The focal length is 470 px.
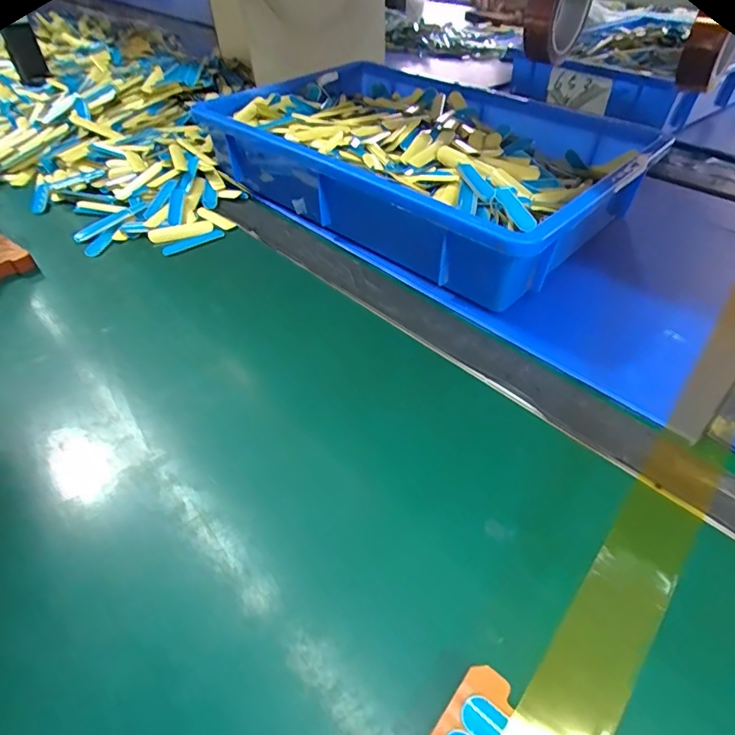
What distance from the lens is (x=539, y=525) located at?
256 millimetres

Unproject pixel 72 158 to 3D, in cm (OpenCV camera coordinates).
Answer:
(-36.7, -26.0, 58.1)

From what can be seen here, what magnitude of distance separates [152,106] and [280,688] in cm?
76.9

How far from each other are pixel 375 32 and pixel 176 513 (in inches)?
35.42

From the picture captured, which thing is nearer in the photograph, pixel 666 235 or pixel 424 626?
pixel 424 626

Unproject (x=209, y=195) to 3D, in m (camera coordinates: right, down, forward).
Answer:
(-0.183, -0.199, 0.540)

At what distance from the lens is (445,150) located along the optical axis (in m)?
0.45

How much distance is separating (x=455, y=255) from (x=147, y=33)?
116.7 centimetres

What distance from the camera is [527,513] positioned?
0.26m

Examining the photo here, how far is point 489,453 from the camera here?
28.9 cm

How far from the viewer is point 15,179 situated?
64.3cm

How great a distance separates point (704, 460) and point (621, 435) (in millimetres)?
48

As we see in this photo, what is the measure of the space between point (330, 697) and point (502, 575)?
100mm

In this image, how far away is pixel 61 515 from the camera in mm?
279

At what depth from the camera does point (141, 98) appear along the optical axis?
27.04 inches

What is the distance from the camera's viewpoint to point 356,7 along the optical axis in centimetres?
78.8

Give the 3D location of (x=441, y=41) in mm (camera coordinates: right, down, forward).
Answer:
(179, -792, 1135)

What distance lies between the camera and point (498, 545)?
25.0 cm

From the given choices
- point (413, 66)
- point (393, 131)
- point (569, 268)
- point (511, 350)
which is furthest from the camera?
point (413, 66)

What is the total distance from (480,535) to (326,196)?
1.114 feet

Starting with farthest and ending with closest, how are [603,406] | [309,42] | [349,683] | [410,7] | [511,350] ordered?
[410,7] > [309,42] > [511,350] > [603,406] > [349,683]

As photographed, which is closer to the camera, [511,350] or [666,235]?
[511,350]

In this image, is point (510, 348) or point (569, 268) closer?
point (510, 348)
